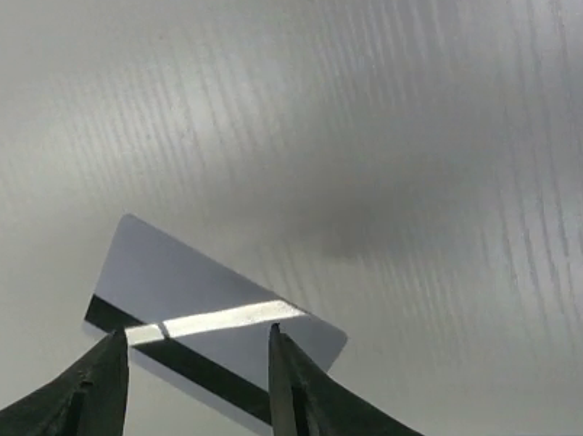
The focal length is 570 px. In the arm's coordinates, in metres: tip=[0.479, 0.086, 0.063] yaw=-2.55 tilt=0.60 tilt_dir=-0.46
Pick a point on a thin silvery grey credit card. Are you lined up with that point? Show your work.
Thin silvery grey credit card: at (189, 312)
Going straight down, the gripper lands at: (247, 282)
Gap right in the picture ≈ -0.021 m
Gap up in the picture ≈ -0.014 m
Picture right, in the arm's axes = (cos(yaw), sin(yaw)) = (cos(-2.55), sin(-2.55)) = (-0.830, -0.558)
Picture up, in the arm's axes = (-sin(yaw), cos(yaw)) = (0.558, -0.830)
Move = gap right × picture right + gap up × picture up = -0.021 × (-0.830, -0.558) + (-0.014) × (0.558, -0.830) = (0.010, 0.023) m
New position = tip + move = (0.479, 0.086) + (0.010, 0.023) = (0.489, 0.109) m
Length of the move = √(0.010² + 0.023²) = 0.025 m
Lined up (within 0.02 m)? 0.025 ≥ 0.02, so no
